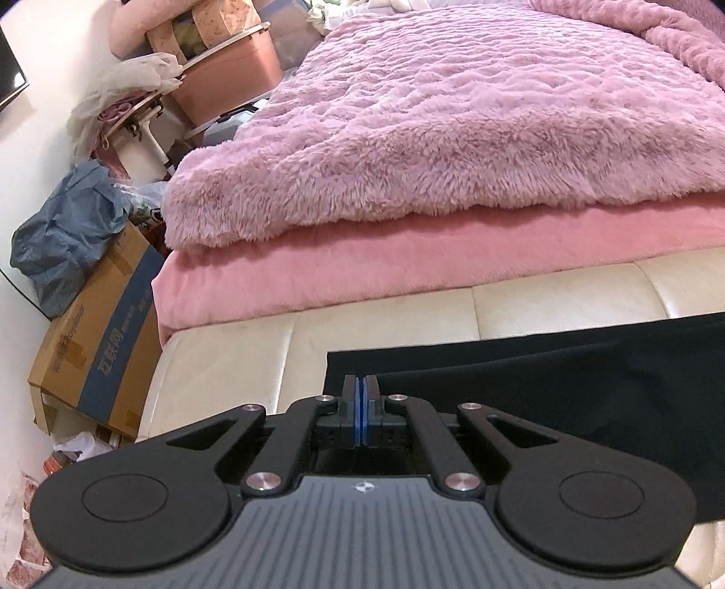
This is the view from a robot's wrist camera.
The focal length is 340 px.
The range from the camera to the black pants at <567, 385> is 23 cm.
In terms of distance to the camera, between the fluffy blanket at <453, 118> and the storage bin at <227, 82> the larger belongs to the storage bin.
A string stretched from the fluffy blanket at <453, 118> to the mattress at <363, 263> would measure 20 cm.
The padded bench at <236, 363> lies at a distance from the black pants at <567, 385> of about 35 cm.
